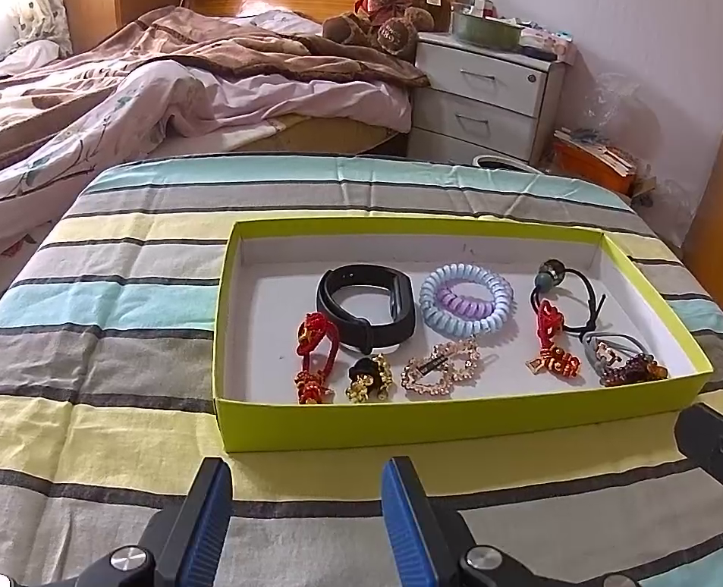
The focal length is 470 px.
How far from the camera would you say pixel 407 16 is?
1263mm

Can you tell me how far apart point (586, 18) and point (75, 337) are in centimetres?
175.2

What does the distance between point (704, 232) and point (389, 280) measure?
56.62 inches

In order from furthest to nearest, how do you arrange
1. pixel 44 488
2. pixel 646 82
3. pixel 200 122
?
pixel 646 82, pixel 200 122, pixel 44 488

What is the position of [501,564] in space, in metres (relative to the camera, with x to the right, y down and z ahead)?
(0.027, 0.048, 0.072)

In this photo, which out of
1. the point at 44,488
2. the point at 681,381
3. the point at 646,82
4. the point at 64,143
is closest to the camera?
the point at 44,488

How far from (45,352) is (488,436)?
0.24 metres

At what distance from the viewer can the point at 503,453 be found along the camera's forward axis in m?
0.20

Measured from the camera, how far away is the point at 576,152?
1358 millimetres

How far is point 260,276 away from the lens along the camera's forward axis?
290mm

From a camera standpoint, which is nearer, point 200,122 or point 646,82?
point 200,122

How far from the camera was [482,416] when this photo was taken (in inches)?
7.69

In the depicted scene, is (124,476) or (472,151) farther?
(472,151)

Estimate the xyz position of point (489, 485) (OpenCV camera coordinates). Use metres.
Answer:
(0.059, 0.083, 0.190)

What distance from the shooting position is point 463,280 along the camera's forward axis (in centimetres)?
30.9

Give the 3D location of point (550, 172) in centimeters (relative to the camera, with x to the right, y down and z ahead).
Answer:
(59.8, -39.0, 135.6)

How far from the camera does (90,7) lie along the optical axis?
1.82 meters

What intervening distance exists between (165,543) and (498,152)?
4.544ft

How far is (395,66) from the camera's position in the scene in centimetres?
126.1

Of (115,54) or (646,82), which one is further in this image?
(115,54)

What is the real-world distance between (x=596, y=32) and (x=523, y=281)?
1523mm

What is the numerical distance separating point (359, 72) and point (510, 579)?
1290 mm

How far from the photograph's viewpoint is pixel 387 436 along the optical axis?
0.636 feet
